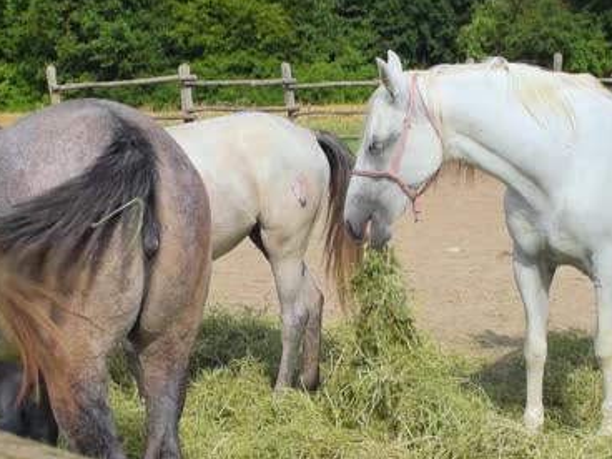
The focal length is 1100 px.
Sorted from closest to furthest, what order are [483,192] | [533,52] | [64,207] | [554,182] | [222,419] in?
[64,207] → [554,182] → [222,419] → [483,192] → [533,52]

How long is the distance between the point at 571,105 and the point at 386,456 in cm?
161

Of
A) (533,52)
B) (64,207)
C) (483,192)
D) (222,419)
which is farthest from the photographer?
(533,52)

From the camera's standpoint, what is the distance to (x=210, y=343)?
640 centimetres

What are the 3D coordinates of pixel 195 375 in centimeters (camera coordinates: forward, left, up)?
(600, 60, -79)

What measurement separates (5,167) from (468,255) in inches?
286

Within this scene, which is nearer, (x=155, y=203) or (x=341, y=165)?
(x=155, y=203)

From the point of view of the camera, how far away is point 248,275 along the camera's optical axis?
30.5 feet

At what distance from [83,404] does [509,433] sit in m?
1.95

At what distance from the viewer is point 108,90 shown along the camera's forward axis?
34163mm

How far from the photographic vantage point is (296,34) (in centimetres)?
4103

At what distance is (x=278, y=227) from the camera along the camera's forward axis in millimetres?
5881

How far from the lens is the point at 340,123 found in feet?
81.0

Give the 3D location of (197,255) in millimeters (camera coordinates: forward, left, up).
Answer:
(3301, 326, -77)

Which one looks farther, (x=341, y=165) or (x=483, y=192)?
(x=483, y=192)

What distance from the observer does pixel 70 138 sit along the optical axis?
3191 millimetres

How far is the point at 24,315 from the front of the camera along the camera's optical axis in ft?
9.87

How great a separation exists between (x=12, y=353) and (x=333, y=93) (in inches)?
1168

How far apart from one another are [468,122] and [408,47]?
38.1 metres

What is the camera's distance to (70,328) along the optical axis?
3.07 metres

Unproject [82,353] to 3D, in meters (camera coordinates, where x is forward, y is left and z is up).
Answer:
(3.08, 0.63, -0.35)

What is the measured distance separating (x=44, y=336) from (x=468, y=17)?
40.9 meters

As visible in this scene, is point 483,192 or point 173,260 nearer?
point 173,260
